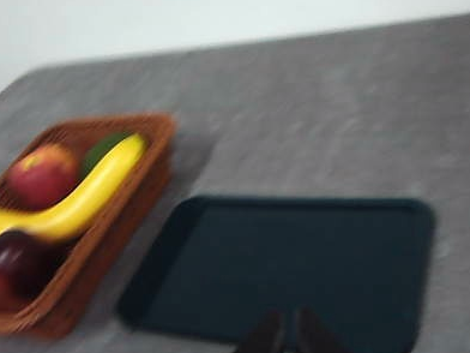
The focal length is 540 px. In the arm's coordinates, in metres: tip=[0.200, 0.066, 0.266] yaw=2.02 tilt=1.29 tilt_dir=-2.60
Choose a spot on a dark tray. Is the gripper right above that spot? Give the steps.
Dark tray: pixel (289, 258)
Where the gripper would land: below the image
Offset right in the image ~ -0.072 m
Offset up in the image ~ 0.263 m
Image right, in the arm's axes = (cos(yaw), sin(yaw)) = (cos(2.02), sin(2.02)) = (-0.434, 0.901)
Image up, in the arm's axes = (-sin(yaw), cos(yaw)) = (-0.901, -0.434)
Move = offset right * image right + offset up * image up = -0.072 * (-0.434, 0.901) + 0.263 * (-0.901, -0.434) = (-0.206, -0.179) m
New position = tip + move = (0.200, 0.066) + (-0.206, -0.179) = (-0.006, -0.113) m
Distance to move = sqrt((-0.206)**2 + (-0.179)**2) = 0.273 m
Lined up (within 0.02 m)? 0.273 >= 0.02, so no
